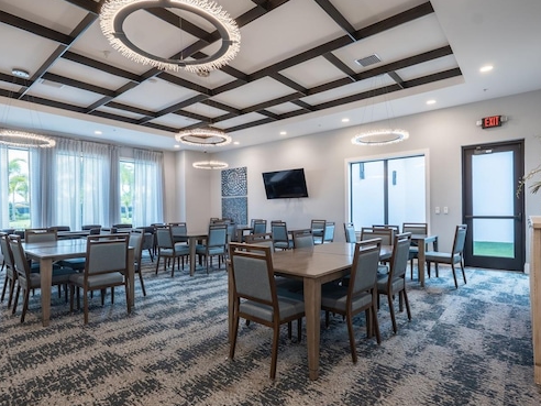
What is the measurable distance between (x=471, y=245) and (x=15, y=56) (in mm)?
8235

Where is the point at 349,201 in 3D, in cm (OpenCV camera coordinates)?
(193, -2, 789)

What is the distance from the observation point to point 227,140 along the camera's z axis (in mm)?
6752

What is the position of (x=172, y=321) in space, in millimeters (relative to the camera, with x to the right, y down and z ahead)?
(-1072, 1297, 3472)

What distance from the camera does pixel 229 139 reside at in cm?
661

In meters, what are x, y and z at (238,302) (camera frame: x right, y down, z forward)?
(-0.26, 0.81, 2.60)

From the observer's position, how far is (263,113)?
24.0 ft

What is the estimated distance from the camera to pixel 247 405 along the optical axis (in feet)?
6.44

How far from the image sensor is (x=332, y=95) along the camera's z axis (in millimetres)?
6429

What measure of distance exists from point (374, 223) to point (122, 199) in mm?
6949

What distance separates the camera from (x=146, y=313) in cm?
377

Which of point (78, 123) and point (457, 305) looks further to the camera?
point (78, 123)

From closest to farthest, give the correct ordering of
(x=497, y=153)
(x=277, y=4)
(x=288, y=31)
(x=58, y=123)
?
1. (x=277, y=4)
2. (x=288, y=31)
3. (x=497, y=153)
4. (x=58, y=123)

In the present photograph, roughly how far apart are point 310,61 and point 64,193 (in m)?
6.79

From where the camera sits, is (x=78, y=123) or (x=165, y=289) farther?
(x=78, y=123)

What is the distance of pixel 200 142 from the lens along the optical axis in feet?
22.8

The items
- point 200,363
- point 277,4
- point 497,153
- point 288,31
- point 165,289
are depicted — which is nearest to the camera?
point 200,363

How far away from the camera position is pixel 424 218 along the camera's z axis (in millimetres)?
6813

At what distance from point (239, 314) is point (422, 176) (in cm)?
577

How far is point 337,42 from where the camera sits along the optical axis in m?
4.26

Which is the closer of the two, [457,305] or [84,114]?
[457,305]

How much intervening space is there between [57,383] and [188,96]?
529cm

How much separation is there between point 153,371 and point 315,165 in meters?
6.83
